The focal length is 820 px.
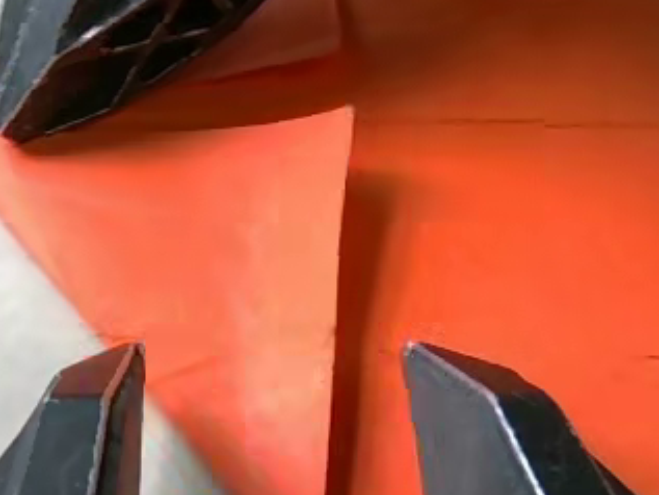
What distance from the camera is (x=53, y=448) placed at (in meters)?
0.067

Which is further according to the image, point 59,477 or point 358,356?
point 358,356

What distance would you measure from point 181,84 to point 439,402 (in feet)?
0.228

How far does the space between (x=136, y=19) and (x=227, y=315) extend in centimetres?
4.3

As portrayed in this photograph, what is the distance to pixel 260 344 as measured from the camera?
0.109m

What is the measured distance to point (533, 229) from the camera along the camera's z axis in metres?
0.126

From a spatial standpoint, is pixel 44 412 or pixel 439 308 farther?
pixel 439 308

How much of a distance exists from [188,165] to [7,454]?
0.065 meters

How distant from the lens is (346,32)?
0.143 m

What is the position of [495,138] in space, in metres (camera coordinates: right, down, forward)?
(0.025, -0.017, 0.134)

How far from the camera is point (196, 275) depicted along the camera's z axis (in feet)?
0.381

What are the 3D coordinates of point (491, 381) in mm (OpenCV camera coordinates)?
(16, 13, 83)

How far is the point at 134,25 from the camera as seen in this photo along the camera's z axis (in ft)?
0.375

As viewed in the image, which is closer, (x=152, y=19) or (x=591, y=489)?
(x=591, y=489)

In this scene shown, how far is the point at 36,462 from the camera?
0.065m

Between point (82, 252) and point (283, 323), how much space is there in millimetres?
33

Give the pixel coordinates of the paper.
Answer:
[543, 200]

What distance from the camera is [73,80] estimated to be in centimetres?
11.8
